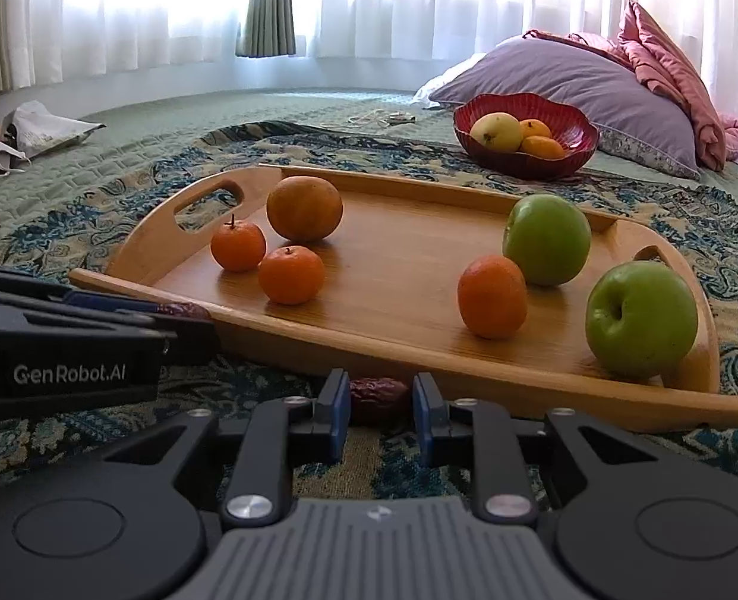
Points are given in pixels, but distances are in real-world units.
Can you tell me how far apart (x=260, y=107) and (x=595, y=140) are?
90.3cm

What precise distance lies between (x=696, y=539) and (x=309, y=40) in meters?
2.008

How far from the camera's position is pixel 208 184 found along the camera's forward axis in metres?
0.331

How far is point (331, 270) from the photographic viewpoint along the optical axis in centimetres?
27.8

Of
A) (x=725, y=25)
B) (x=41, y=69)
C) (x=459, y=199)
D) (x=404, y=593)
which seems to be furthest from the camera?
(x=725, y=25)

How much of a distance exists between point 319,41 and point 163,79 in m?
0.700

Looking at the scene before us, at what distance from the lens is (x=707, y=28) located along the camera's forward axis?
1.048 metres

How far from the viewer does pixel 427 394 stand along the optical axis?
0.111 metres

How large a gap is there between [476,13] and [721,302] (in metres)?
1.591

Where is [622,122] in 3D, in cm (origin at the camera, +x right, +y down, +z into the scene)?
(53.3, -36.7, 76.8)

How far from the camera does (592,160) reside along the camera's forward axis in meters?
0.719

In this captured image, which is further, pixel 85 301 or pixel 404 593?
pixel 85 301

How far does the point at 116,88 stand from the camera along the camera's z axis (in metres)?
1.140

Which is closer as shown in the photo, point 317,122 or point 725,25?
point 317,122

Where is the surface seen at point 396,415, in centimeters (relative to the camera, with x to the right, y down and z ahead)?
(1.1, 4.6, 17.1)

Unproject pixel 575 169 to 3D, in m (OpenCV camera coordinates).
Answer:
(0.284, -0.176, 0.544)

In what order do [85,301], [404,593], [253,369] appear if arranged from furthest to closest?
[253,369] → [85,301] → [404,593]

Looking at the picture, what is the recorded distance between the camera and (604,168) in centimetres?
65.9

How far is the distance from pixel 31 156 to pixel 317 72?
54.21 inches

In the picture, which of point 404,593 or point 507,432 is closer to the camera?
point 404,593

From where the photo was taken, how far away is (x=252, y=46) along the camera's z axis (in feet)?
5.030

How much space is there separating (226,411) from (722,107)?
1867 millimetres

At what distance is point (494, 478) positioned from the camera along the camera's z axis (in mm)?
66
